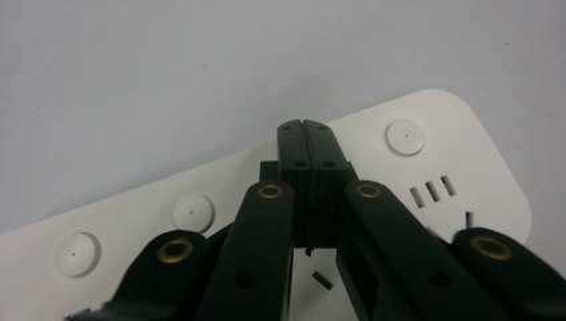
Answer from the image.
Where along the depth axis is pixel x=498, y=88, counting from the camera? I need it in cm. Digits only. 15.1
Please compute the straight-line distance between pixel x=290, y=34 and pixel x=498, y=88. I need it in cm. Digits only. 11.6
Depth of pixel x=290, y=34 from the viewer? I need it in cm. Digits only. 16.6
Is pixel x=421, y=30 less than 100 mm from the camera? No.
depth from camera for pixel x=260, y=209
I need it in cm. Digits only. 6.7
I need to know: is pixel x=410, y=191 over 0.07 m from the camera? Yes.
